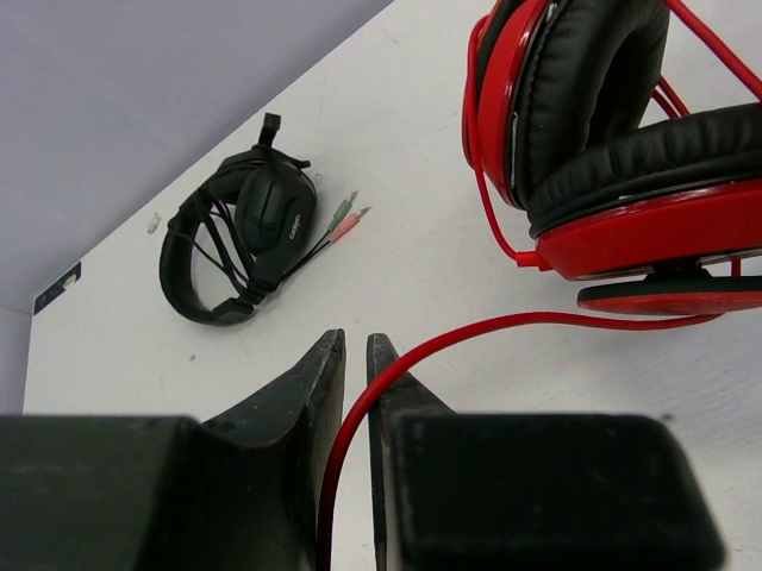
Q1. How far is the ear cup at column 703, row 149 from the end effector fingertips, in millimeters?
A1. About 112 mm straight-line.

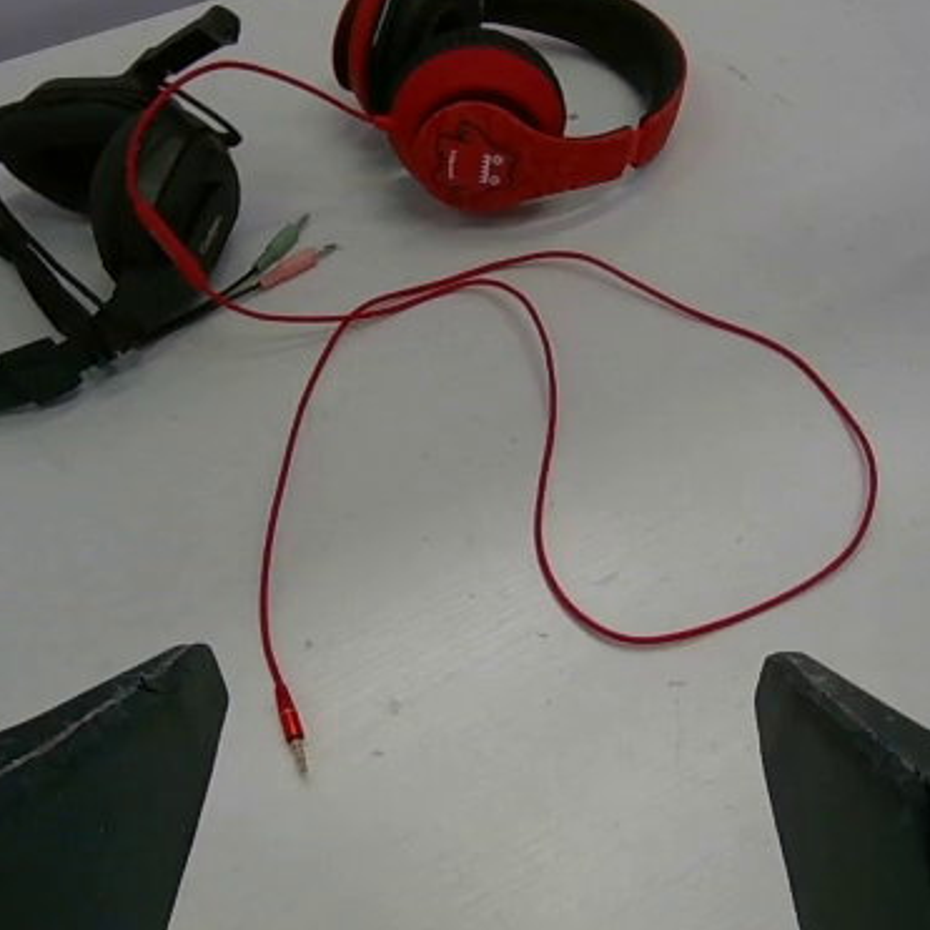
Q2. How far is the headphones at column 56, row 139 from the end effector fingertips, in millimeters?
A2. About 440 mm straight-line.

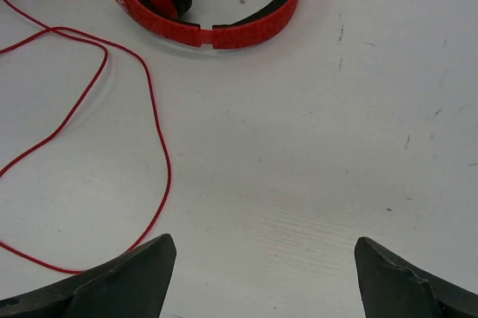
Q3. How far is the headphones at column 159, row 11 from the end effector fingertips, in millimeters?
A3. About 287 mm straight-line.

